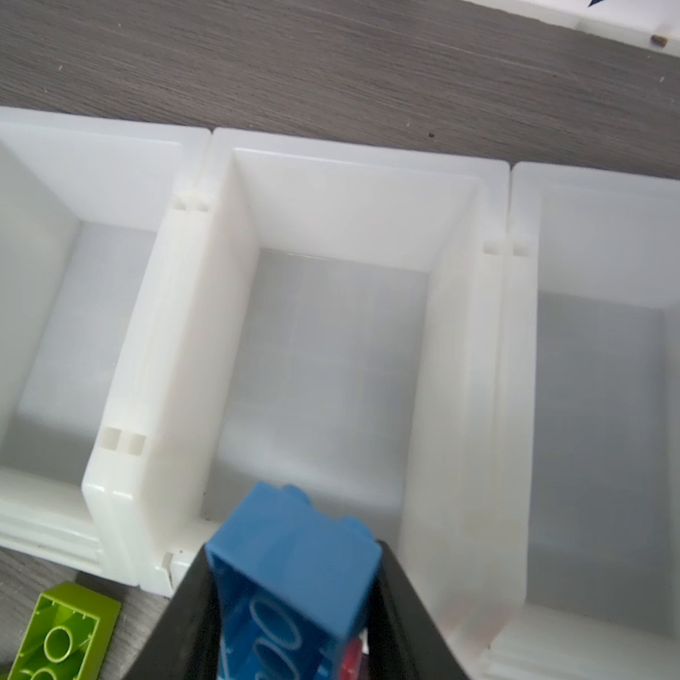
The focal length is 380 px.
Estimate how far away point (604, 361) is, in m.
0.197
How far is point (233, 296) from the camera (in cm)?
18.8
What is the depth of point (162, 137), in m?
0.164
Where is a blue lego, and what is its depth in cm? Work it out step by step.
Pixel: (293, 565)
Endpoints: (215, 581), (372, 581)
Size in pixels = 372 - 215 = 157 px
Physical size ≈ 3.2 cm
Depth = focal length × physical size / size in pixels = 380 × 3.2 / 157 = 7.7 cm
